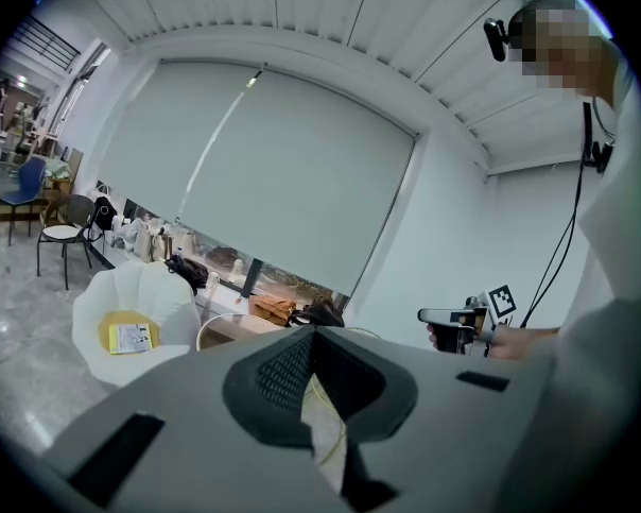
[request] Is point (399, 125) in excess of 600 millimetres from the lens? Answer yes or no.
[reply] yes
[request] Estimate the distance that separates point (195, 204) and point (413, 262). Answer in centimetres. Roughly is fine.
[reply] 194
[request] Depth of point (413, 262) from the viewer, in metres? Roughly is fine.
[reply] 1.26
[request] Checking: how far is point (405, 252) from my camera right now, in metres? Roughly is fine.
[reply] 1.24
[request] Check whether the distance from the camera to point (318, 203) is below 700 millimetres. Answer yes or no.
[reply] no
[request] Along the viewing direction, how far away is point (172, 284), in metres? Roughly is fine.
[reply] 0.79
